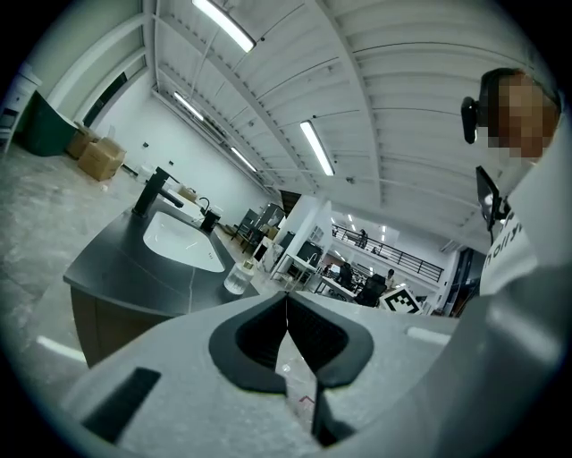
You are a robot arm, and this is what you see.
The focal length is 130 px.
From this vantage point, how far off is the surface at (x=314, y=239)? Tell me briefly. Approximately 5.23 metres.
Tell me the distance from the camera to the surface at (x=193, y=212). Tell me briefly. Maybe 2.02 metres.
What is the distance between the camera and the surface at (x=239, y=205)? Tell me briefly. Estimated at 5.71 metres.
I want to know how far the surface at (x=233, y=112) is from the camera. Tell me briefly. Close to 2.73 metres.
From this vantage point, how far off is the surface at (x=328, y=186)? Tell me briefly. Looks like 3.72 metres.
Report the depth value at the surface at (x=244, y=294). Tell me briefly. Estimated at 0.39 metres.
How far off is the surface at (x=175, y=156) from whoever took this picture? Tell me briefly. Somewhere near 3.74 metres.
